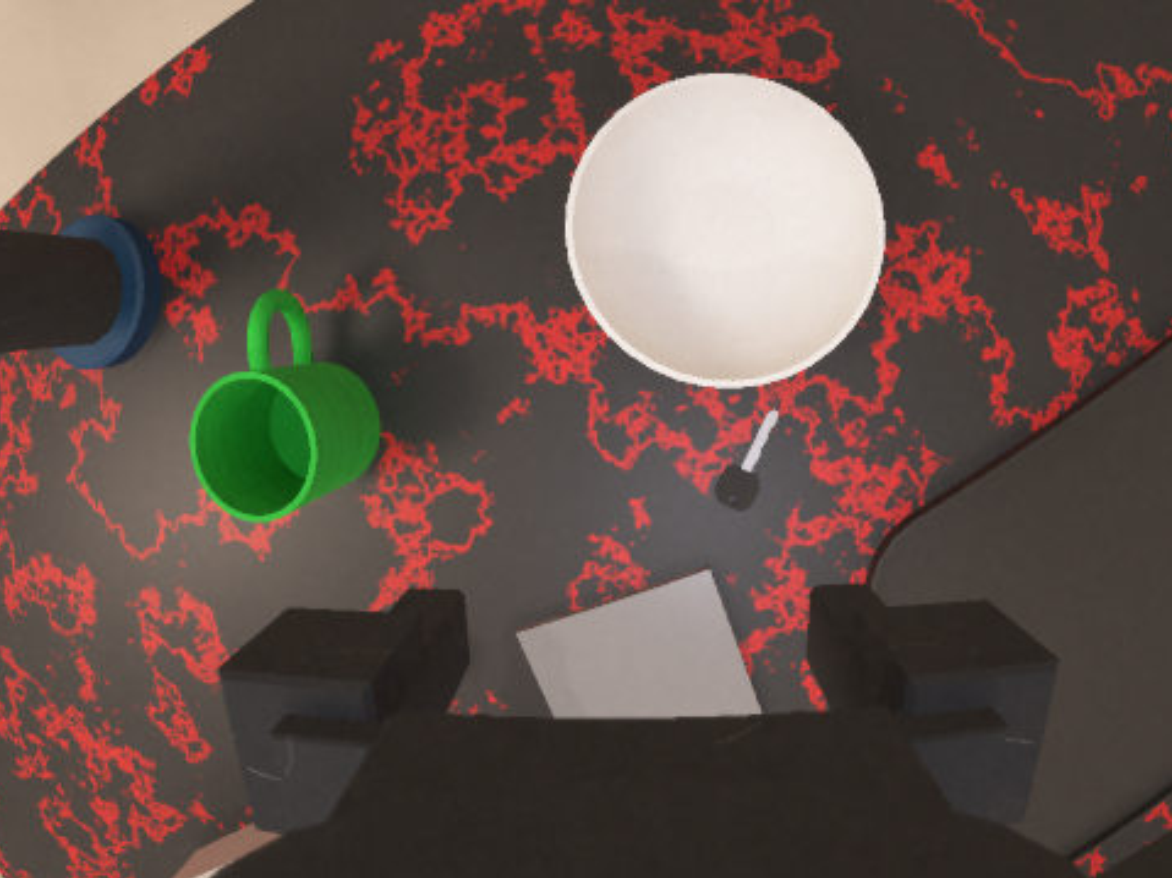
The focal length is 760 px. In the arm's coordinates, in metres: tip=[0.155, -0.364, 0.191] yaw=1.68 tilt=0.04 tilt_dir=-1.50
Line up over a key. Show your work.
Key: at (742, 475)
Where the gripper would land: (655, 437)
Error right in the picture ≈ 0.042 m
Error up in the picture ≈ -0.019 m
Picture right, in the arm's axes = (cos(yaw), sin(yaw)) = (cos(1.68), sin(1.68)) = (-0.109, 0.994)
Picture up, in the arm's axes = (-sin(yaw), cos(yaw)) = (-0.994, -0.109)
Move = error right * picture right + error up * picture up = 0.042 * (-0.109, 0.994) + (-0.019) * (-0.994, -0.109) = (0.014, 0.044) m
Target = tip + move = (0.155, -0.364) + (0.014, 0.044) = (0.169, -0.320) m
Length of the move = sqrt(0.014^2 + 0.044^2) = 0.046 m
Lined up before moving (within 0.02 m)? 0.046 >= 0.02, so no
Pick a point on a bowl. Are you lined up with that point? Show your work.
Bowl: at (725, 231)
Where the gripper would land: (655, 437)
Error right in the picture ≈ 0.034 m
Error up in the picture ≈ 0.099 m
Picture right, in the arm's axes = (cos(yaw), sin(yaw)) = (cos(1.68), sin(1.68)) = (-0.109, 0.994)
Picture up, in the arm's axes = (-sin(yaw), cos(yaw)) = (-0.994, -0.109)
Move = error right * picture right + error up * picture up = 0.034 * (-0.109, 0.994) + 0.099 * (-0.994, -0.109) = (-0.102, 0.023) m
Target = tip + move = (0.155, -0.364) + (-0.102, 0.023) = (0.053, -0.341) m
Length of the move = sqrt((-0.102)^2 + 0.023^2) = 0.105 m
Lined up (within 0.02 m)? 0.105 >= 0.02, so no
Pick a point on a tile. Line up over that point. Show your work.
Tile: at (644, 656)
Where the gripper would land: (655, 437)
Error right in the picture ≈ -0.006 m
Error up in the picture ≈ -0.112 m
Picture right, in the arm's axes = (cos(yaw), sin(yaw)) = (cos(1.68), sin(1.68)) = (-0.109, 0.994)
Picture up, in the arm's axes = (-sin(yaw), cos(yaw)) = (-0.994, -0.109)
Move = error right * picture right + error up * picture up = -0.006 * (-0.109, 0.994) + (-0.112) * (-0.994, -0.109) = (0.112, 0.006) m
Target = tip + move = (0.155, -0.364) + (0.112, 0.006) = (0.267, -0.358) m
Length of the move = sqrt(0.112^2 + 0.006^2) = 0.112 m
Lined up before moving (within 0.02 m)? 0.112 >= 0.02, so no
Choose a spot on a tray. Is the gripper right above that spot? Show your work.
Tray: at (1148, 566)
Where the gripper would land: (655, 437)
Error right in the picture ≈ 0.284 m
Error up in the picture ≈ -0.075 m
Picture right, in the arm's axes = (cos(yaw), sin(yaw)) = (cos(1.68), sin(1.68)) = (-0.109, 0.994)
Picture up, in the arm's axes = (-sin(yaw), cos(yaw)) = (-0.994, -0.109)
Move = error right * picture right + error up * picture up = 0.284 * (-0.109, 0.994) + (-0.075) * (-0.994, -0.109) = (0.044, 0.290) m
Target = tip + move = (0.155, -0.364) + (0.044, 0.290) = (0.199, -0.074) m
Length of the move = sqrt(0.044^2 + 0.290^2) = 0.293 m
Lined up (within 0.02 m)? 0.293 >= 0.02, so no
